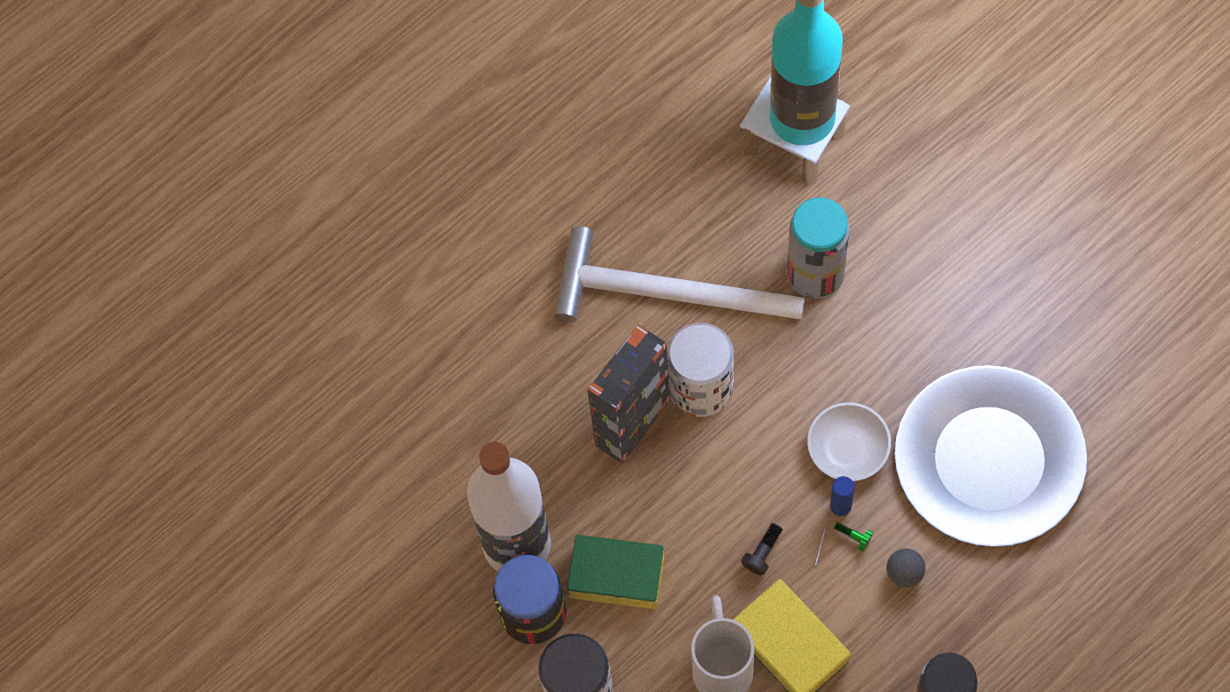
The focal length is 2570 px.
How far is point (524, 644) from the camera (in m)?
2.815
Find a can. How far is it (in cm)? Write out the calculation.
Pixel: (700, 369)
Edges: (668, 369), (733, 369)
Apparent span = 733 - 668 = 65 px
Real span ≈ 7.1 cm
Depth = focal length * real span / apparent span = 2570 * 7.1 / 65 = 280.7 cm
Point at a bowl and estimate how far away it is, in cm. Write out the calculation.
Pixel: (849, 441)
Edges: (808, 435), (890, 447)
Apparent span = sqrt((890 - 808)^2 + (447 - 435)^2) = 83 px
Real span ≈ 9.2 cm
Depth = focal length * real span / apparent span = 2570 * 9.2 / 83 = 284.9 cm
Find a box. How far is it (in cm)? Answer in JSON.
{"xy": [629, 393], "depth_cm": 273.0}
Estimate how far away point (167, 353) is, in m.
2.958
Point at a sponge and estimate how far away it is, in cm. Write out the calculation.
Pixel: (616, 572)
Edges: (570, 565), (660, 577)
Apparent span = sqrt((660 - 570)^2 + (577 - 565)^2) = 91 px
Real span ≈ 10.0 cm
Depth = focal length * real span / apparent span = 2570 * 10.0 / 91 = 282.4 cm
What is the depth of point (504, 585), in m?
2.724
